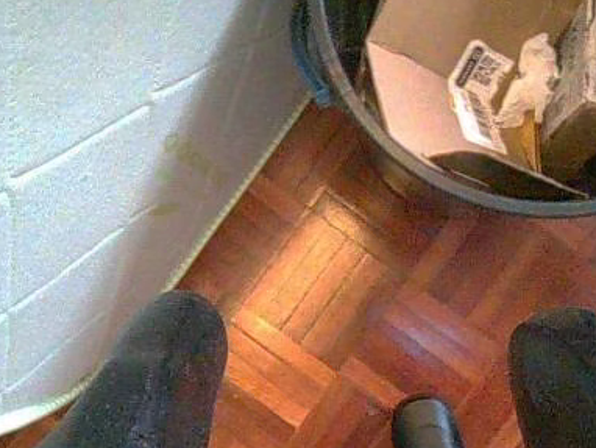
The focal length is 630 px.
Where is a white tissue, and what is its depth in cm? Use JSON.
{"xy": [529, 92], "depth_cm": 51.8}
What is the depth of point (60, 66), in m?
0.294
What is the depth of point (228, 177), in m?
0.632
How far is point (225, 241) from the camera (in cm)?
68.9
